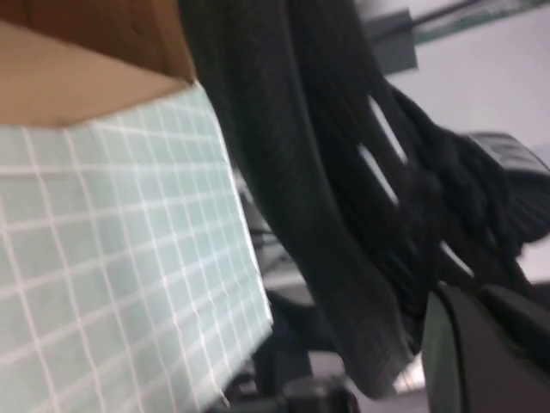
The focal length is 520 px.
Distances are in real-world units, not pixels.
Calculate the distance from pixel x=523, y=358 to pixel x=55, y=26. About 409 mm
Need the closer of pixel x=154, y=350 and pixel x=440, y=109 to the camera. Pixel x=154, y=350
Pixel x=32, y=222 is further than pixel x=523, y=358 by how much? About 278 mm
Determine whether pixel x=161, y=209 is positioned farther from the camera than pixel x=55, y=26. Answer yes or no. Yes
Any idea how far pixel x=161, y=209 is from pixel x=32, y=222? About 179 mm
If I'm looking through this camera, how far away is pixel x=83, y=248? About 403 mm
